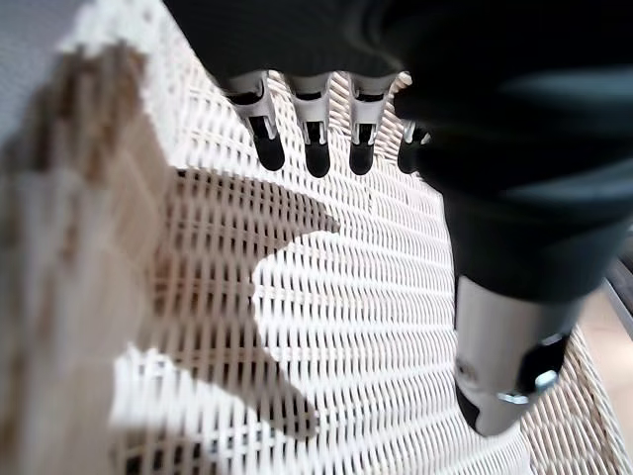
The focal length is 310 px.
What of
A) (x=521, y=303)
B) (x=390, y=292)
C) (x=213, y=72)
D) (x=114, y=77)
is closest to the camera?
(x=521, y=303)

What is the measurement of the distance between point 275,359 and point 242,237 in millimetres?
61

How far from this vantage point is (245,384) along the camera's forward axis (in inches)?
4.97

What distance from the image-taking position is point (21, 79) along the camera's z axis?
0.09m

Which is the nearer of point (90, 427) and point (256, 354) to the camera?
point (90, 427)

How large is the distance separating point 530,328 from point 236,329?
0.351ft

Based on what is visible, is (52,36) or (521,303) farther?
(52,36)

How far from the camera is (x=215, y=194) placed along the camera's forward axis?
15.3 centimetres

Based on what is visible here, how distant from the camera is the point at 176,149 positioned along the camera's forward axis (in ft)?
0.49

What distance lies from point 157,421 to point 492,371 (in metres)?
0.10

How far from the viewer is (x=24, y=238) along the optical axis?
0.250 feet

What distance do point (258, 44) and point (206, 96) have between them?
0.12 m

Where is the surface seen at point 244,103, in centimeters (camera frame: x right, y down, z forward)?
(-2.8, -5.4, 11.1)

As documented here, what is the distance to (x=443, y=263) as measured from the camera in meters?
0.29

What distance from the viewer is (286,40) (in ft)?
0.22

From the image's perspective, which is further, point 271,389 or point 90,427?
point 271,389

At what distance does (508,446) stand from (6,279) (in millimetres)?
302

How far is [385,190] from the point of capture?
26.4 centimetres

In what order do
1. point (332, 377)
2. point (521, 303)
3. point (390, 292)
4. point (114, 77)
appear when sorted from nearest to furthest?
point (521, 303) < point (114, 77) < point (332, 377) < point (390, 292)

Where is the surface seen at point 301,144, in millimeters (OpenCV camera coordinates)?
(-16, -76, 213)

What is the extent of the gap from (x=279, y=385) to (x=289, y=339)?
0.02 metres

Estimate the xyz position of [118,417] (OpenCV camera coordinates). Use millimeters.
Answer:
(-65, 51, 97)

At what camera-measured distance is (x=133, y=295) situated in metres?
0.11
